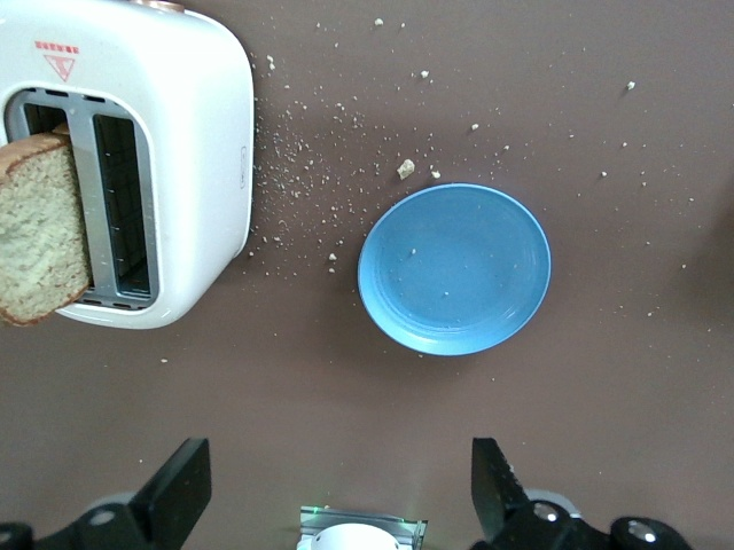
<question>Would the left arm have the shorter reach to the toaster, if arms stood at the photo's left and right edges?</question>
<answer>yes</answer>
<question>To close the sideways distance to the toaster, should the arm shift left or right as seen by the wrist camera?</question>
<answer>left</answer>
